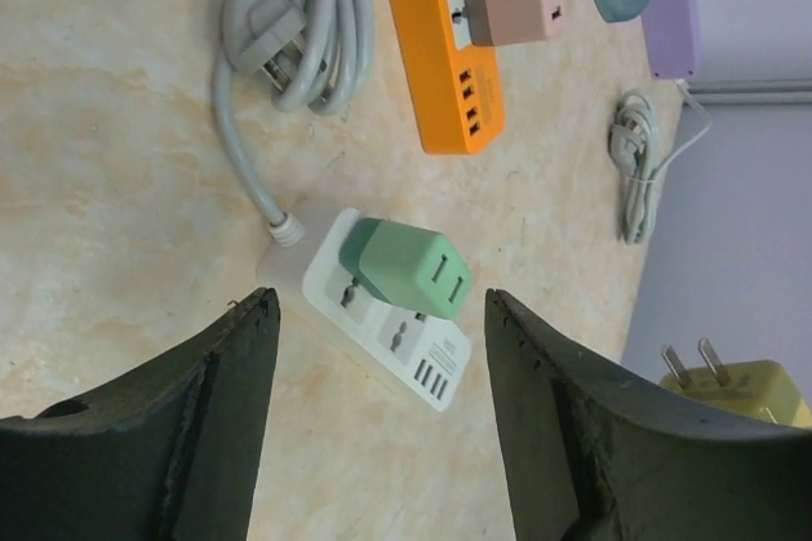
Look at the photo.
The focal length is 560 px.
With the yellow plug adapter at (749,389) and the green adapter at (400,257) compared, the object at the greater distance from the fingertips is the yellow plug adapter.
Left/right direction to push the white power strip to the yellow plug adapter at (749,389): right.
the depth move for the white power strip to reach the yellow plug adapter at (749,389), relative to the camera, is closer
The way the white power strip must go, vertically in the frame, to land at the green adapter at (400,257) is up.
